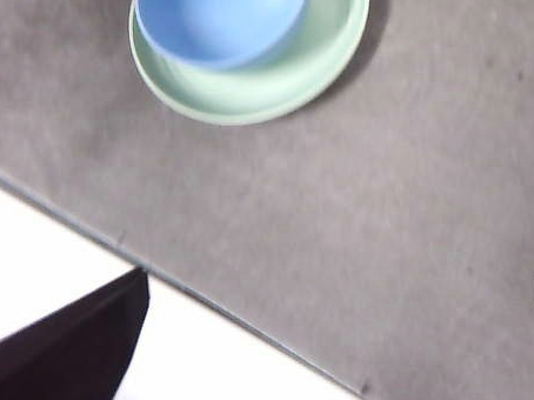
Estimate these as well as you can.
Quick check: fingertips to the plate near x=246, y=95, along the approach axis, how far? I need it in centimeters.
roughly 30.7 cm
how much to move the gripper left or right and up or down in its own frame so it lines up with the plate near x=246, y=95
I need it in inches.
3.1 in left / 1.4 in down
